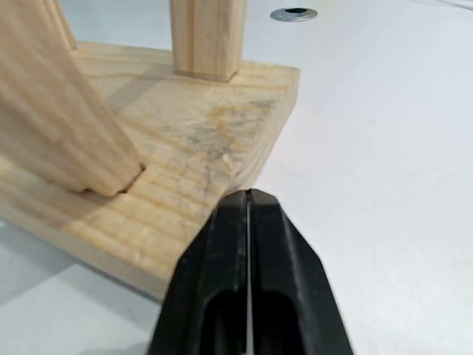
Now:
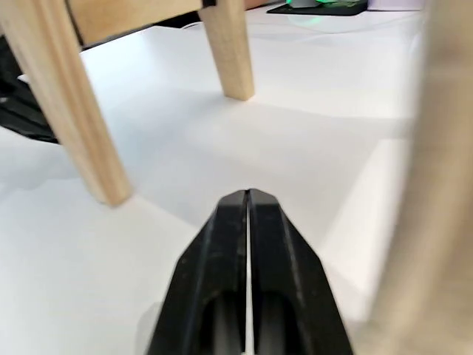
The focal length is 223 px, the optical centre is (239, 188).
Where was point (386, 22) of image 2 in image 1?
out of view
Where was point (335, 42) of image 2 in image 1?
out of view
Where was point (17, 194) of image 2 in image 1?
out of view
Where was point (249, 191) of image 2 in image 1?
on the gripper
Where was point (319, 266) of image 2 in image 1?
on the gripper
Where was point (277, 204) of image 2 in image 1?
on the gripper
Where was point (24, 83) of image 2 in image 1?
out of view
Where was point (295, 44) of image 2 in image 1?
out of view
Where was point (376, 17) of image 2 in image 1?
out of view
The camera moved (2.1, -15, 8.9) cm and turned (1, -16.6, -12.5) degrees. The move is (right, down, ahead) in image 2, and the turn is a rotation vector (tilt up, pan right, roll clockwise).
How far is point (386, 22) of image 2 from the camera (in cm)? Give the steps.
Same point in image 1: out of view, so can't triangulate
Depth ≈ 38.1 cm
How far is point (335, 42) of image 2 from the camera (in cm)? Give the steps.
Same point in image 1: out of view, so can't triangulate
Depth ≈ 34.2 cm
